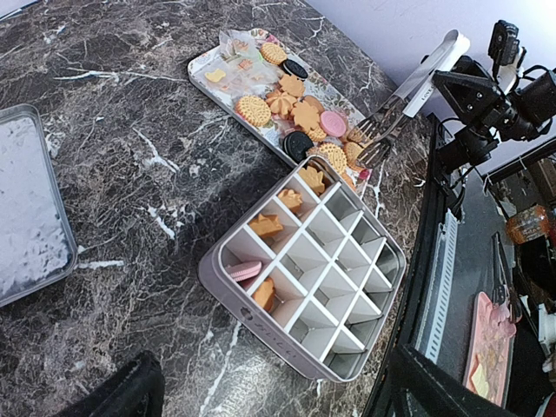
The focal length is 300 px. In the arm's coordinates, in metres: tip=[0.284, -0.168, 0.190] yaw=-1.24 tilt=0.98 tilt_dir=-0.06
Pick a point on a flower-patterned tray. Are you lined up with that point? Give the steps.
Flower-patterned tray: pixel (271, 134)
Going straight down, the gripper lands at: (175, 351)
Error right in the image: about 0.093 m
Error up in the image: about 0.264 m
Image right, in the arm's axes = (cos(yaw), sin(yaw)) = (cos(-1.24), sin(-1.24)) = (0.325, -0.946)
Image up, in the arm's axes = (-sin(yaw), cos(yaw)) = (0.946, 0.325)
Move = error right * image right + error up * image up = 0.093 * (0.325, -0.946) + 0.264 * (0.946, 0.325) = (0.280, -0.002) m
New position = tip + move = (0.284, -0.168) + (0.280, -0.002) = (0.564, -0.170) m
Distance to move = sqrt(0.280^2 + (-0.002)^2) = 0.280 m
Lined up (within 0.02 m)? 0.280 >= 0.02, so no
